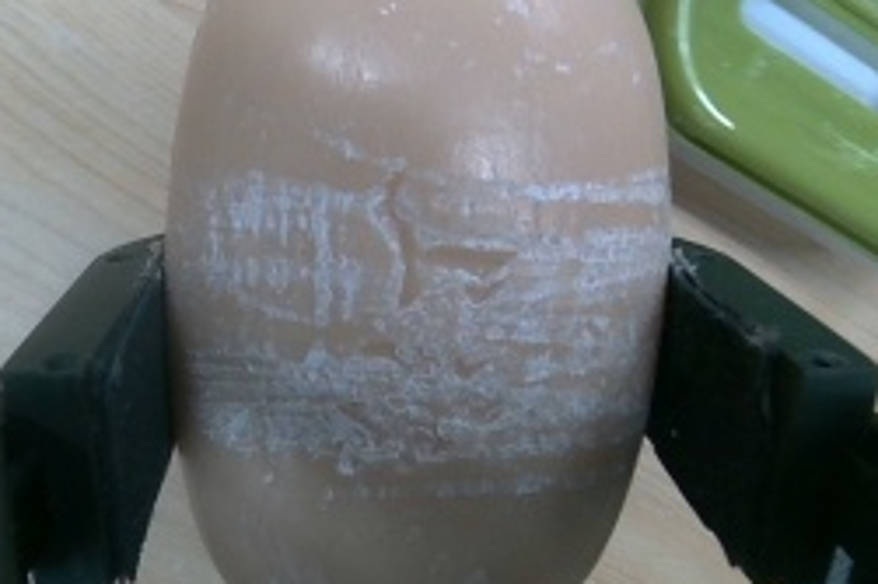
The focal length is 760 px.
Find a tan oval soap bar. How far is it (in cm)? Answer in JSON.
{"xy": [418, 197], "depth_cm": 7.1}
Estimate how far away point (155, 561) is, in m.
0.173
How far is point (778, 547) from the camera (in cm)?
7.4
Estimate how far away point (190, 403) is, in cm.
8.4
